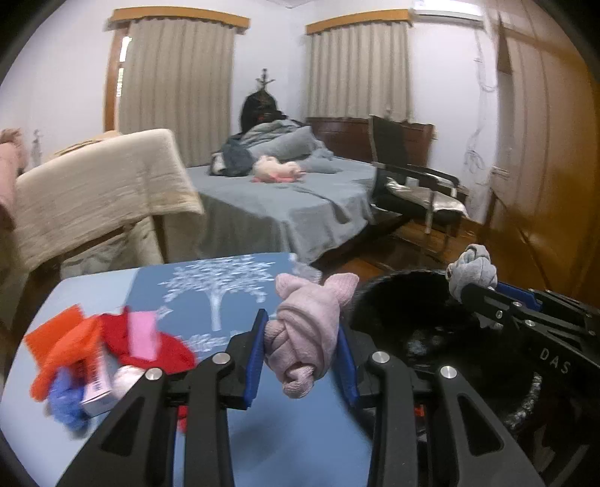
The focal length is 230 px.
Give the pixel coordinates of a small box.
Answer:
[98,386]

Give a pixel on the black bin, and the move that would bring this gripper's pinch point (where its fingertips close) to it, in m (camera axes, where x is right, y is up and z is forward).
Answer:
(431, 326), offset (0.262, -0.107, 0.257)

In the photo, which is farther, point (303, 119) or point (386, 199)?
point (303, 119)

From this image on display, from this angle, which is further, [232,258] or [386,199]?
[386,199]

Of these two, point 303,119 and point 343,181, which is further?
point 303,119

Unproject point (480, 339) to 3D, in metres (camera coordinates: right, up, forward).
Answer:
(0.325, -0.153, 0.299)

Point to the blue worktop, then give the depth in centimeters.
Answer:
[210,300], 33.6 centimeters

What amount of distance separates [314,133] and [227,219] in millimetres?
2386

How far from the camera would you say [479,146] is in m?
1.595

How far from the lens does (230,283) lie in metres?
0.375

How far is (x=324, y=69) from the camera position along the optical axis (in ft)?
7.498

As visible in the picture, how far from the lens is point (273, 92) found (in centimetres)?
271.6

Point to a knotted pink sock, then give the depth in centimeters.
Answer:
[306, 333], 9.2 centimeters

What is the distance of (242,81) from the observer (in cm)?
232.8

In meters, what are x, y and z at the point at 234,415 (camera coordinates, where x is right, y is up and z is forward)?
(-0.065, -0.161, 0.183)

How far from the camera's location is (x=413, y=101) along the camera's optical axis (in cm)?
187.6

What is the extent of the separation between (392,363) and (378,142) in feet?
4.519

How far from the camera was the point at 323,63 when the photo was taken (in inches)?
88.60

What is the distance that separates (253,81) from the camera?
242.5 cm

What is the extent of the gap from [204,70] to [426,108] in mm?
2564

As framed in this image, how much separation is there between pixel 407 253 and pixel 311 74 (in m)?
2.712
